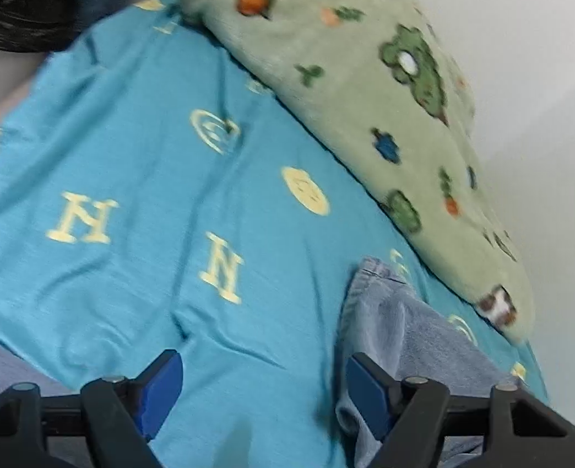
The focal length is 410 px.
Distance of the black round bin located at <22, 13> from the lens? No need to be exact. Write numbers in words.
Fifty-three centimetres.
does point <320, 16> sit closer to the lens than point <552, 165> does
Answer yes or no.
Yes.
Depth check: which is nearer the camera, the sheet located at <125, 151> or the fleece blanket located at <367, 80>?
The sheet.
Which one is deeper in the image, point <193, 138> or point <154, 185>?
Point <193, 138>.
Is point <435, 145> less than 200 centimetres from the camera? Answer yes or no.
Yes.
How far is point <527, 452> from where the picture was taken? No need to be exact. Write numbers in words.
Six centimetres.
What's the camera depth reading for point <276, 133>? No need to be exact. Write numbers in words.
Fifty centimetres.
